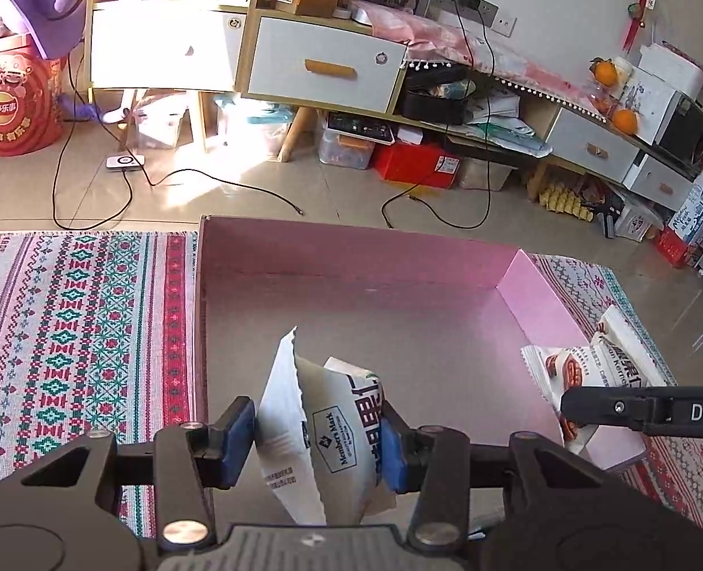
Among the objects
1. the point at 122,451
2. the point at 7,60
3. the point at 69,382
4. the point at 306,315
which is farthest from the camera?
the point at 7,60

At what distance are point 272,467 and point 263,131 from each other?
3.561 ft

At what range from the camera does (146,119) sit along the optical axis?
95.8cm

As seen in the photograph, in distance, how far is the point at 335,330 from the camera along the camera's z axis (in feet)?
0.89

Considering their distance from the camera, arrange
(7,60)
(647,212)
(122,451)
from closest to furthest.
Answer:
(122,451), (7,60), (647,212)

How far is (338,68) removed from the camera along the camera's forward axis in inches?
37.48

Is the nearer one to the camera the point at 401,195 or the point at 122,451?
the point at 122,451

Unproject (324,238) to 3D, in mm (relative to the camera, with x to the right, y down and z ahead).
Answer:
(-18, -32, 285)

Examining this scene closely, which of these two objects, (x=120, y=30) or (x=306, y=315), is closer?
(x=306, y=315)

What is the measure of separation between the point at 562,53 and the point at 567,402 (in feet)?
5.24

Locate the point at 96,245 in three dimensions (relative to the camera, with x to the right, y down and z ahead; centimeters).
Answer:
(-18.0, -3.1, 26.5)

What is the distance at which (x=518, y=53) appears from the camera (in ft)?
3.75

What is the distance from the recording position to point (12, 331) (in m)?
0.20

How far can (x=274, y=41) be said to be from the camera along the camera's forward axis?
2.861 feet

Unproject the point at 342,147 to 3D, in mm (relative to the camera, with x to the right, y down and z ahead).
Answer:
(-22, -386, 1154)

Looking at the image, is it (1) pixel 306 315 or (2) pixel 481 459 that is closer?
(2) pixel 481 459

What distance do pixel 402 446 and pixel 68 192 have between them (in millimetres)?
991

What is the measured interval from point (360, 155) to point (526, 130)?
53.2 cm

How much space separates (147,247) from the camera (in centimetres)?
28.2

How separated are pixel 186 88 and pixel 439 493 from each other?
1.07 metres

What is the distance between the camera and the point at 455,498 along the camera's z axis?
0.231 feet

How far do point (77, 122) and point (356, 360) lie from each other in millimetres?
1196

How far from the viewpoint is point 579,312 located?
1.253 feet
